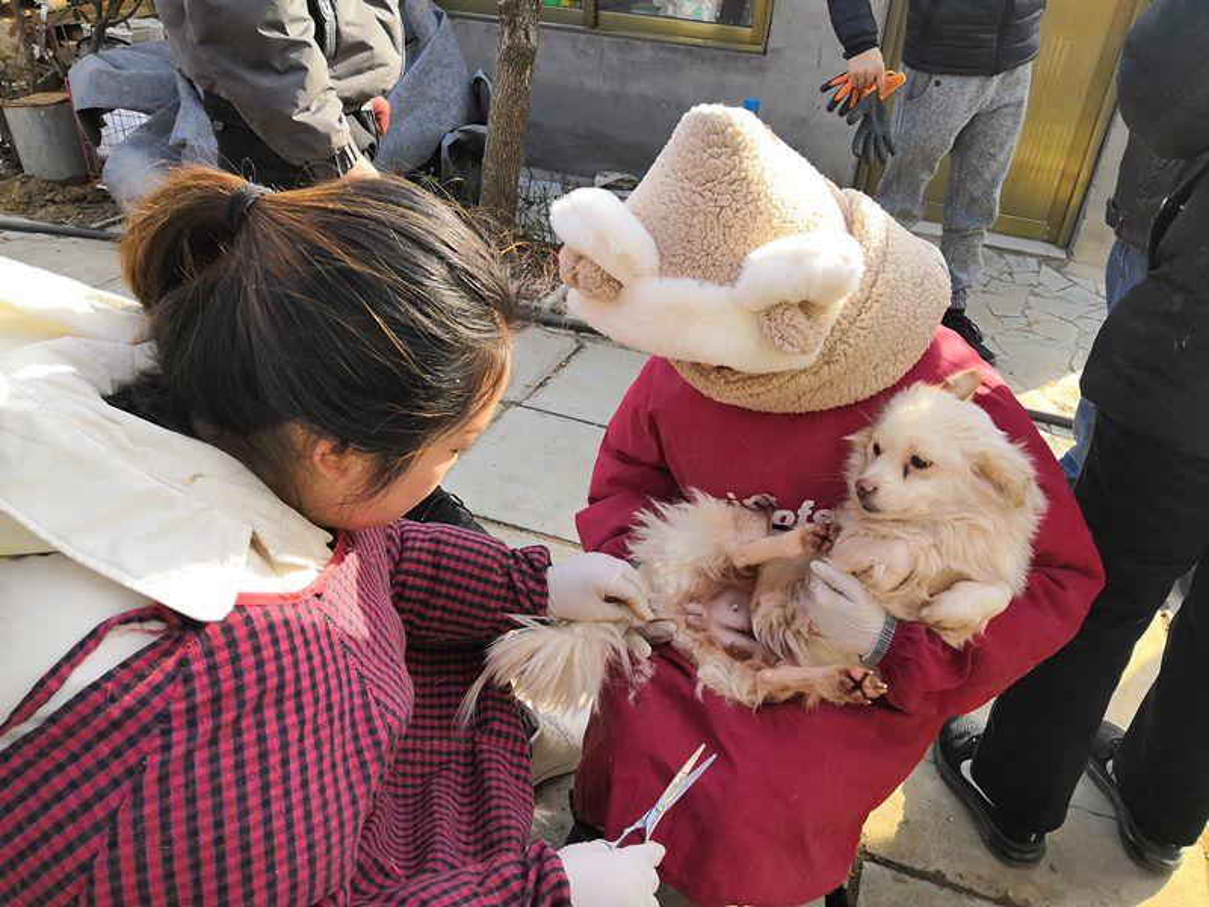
farther object (the silver scissors | the black boot located at column 975, row 800) - The black boot
nearer item, the white latex glove located at column 597, row 590 vs the fuzzy beige hat - The fuzzy beige hat
est. length of the fuzzy beige hat - 0.35 meters
